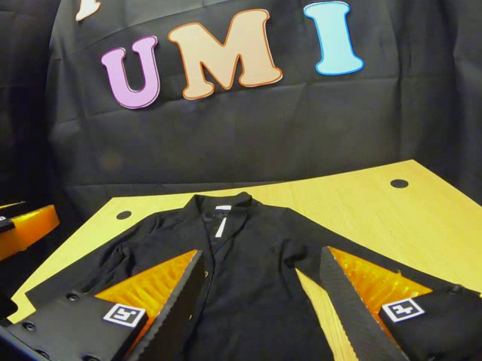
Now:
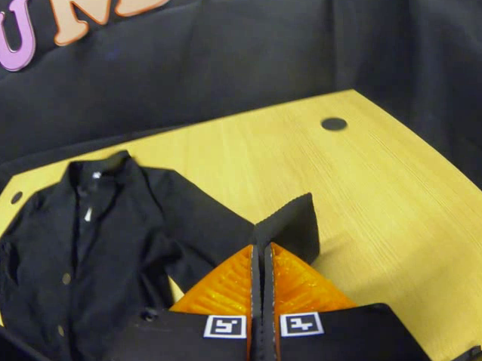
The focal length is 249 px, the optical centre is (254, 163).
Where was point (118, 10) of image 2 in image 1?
[241, 80]
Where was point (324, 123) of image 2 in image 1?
[392, 183]
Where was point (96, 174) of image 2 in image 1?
[223, 207]
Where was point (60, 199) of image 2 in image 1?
[188, 220]
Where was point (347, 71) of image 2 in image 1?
[409, 145]
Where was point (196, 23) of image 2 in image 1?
[301, 102]
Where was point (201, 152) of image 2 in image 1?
[304, 199]
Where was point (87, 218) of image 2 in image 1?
[218, 235]
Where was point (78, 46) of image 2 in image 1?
[202, 102]
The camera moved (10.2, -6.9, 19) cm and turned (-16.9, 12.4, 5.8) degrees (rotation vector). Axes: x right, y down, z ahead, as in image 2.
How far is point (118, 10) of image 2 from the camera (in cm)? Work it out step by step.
In image 1: (241, 80)
Lens distortion: too large to triangulate
Depth by eye ≈ 45.8 cm
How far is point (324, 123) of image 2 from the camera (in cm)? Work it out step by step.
In image 1: (392, 183)
Lens distortion: too large to triangulate
Depth by eye ≈ 50.0 cm
